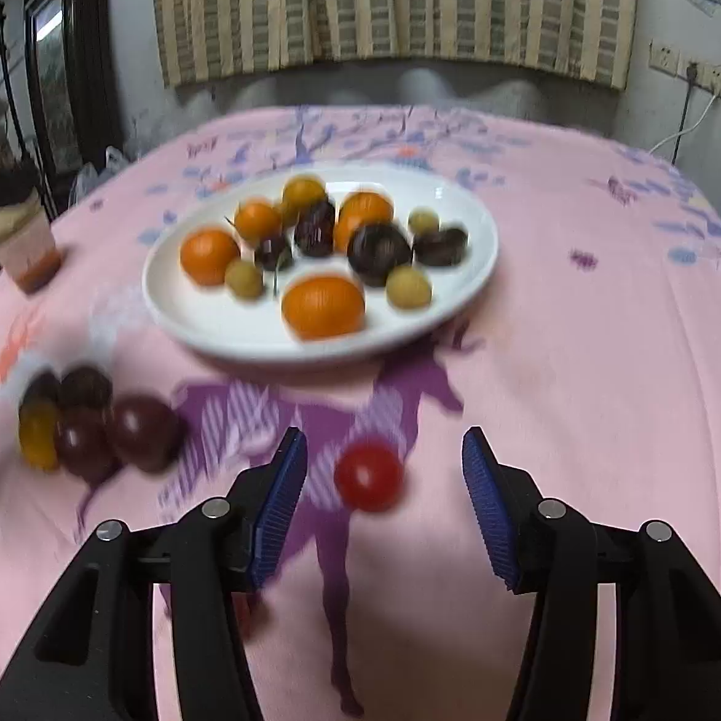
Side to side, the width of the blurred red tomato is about 0.027 m.
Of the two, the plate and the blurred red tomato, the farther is the plate.
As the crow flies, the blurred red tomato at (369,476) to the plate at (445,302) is 0.093 m.
